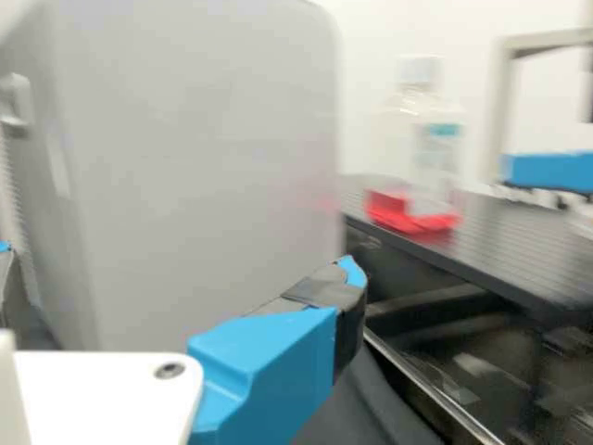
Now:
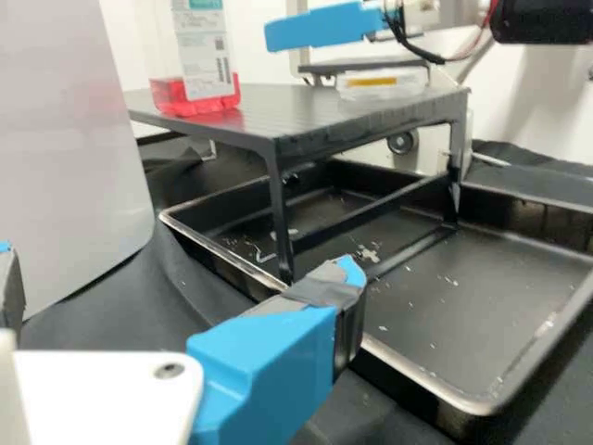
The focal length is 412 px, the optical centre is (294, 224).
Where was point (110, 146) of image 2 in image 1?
[320, 244]
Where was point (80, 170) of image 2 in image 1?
[294, 264]
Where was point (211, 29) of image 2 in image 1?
[446, 153]
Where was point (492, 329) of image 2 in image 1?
out of view
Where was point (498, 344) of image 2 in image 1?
out of view
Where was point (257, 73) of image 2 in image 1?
hidden
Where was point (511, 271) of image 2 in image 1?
out of view
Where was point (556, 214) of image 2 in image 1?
out of view
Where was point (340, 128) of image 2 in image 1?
out of view
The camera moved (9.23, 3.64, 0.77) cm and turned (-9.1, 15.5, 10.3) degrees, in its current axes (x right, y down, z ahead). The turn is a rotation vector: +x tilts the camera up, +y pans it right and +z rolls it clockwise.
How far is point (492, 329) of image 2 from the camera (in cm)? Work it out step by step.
Same point in image 1: out of view, so can't triangulate
Depth by eye ≈ 31.5 cm
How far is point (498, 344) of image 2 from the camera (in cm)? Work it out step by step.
Same point in image 1: out of view, so can't triangulate
Depth by eye ≈ 30.0 cm
